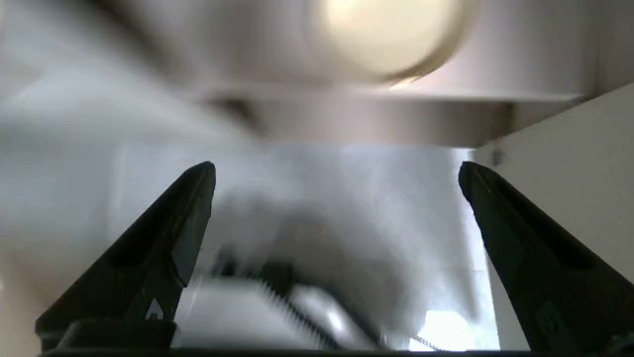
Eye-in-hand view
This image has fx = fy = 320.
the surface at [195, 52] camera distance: 0.309 m
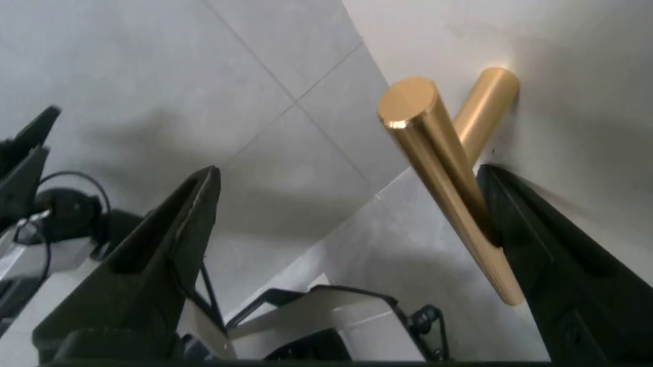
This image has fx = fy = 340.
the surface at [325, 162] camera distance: 0.771 m
